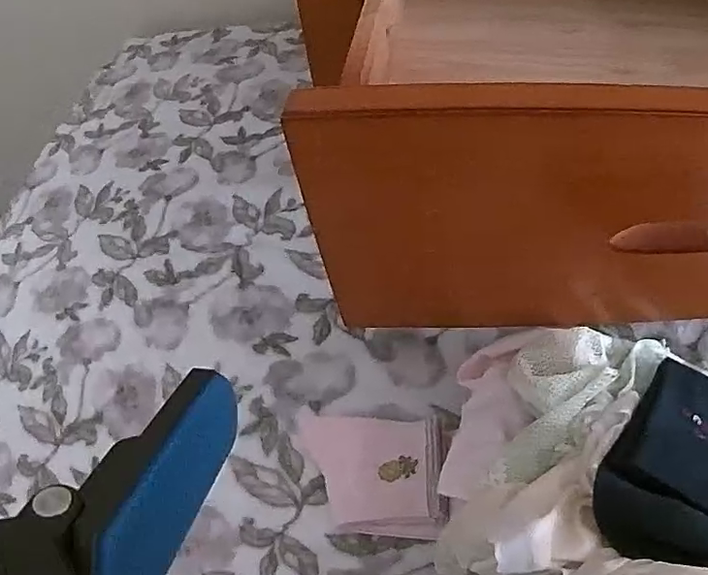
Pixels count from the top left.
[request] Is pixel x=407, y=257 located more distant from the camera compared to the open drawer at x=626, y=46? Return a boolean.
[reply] False
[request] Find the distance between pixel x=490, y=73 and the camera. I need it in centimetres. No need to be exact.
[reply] About 36 cm from the camera.
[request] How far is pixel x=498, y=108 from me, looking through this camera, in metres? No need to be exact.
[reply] About 0.20 m from the camera.
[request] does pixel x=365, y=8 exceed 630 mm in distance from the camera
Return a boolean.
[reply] False
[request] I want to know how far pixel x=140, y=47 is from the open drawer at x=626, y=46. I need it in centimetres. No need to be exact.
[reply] Somewhere around 70 cm.
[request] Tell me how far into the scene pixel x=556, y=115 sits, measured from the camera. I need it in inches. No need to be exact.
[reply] 8 in, roughly.
